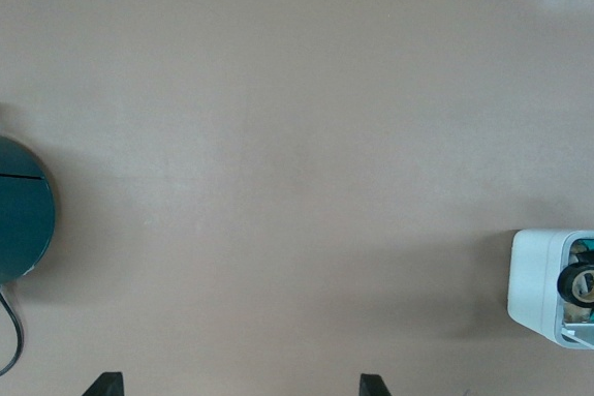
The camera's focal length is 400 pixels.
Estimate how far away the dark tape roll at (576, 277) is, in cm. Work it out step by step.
True span ≈ 4.9 cm
Edges: (575, 263), (575, 304)
Apparent span = 304 − 263 = 41 px
Distance from the camera = focal length × true span ÷ apparent span = 400 × 4.9 ÷ 41 = 47.8 cm
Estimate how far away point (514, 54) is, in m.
0.572
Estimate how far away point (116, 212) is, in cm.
61.0
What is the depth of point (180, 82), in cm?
58.5
